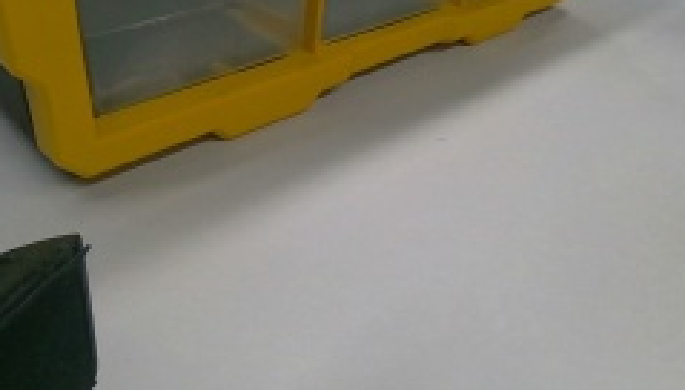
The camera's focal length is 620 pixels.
the point at (184, 67) observed depth	0.265 m.
depth to the point at (402, 193)	0.270 m.
distance from camera to the point at (537, 371)	0.203 m.
